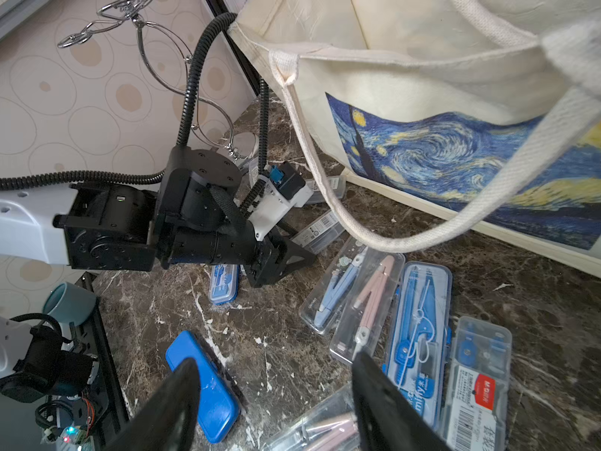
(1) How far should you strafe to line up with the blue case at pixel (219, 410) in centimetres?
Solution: 7.1 centimetres left
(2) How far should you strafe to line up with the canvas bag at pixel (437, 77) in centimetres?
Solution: 9.9 centimetres right
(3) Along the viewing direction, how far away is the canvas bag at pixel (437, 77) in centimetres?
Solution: 15.5 centimetres
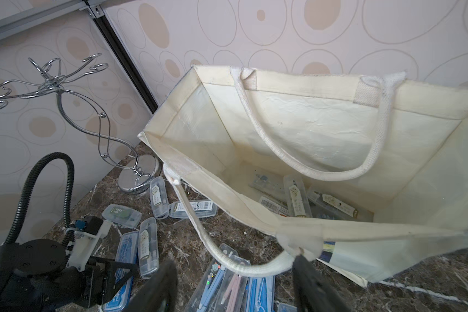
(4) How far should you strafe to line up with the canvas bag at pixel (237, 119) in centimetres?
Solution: 0.5 centimetres right
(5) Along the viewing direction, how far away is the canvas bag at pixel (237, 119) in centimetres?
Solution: 35.7 centimetres
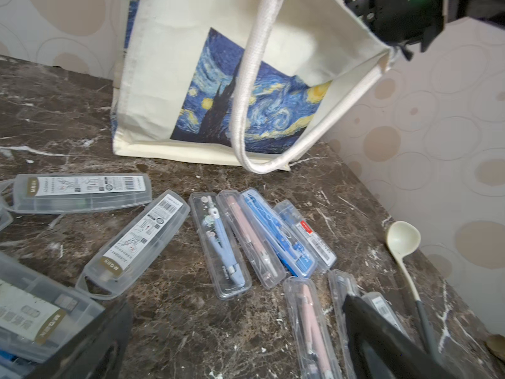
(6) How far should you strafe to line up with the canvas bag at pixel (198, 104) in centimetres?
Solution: 4.7 centimetres left
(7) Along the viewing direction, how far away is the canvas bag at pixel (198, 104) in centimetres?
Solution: 25.8 centimetres
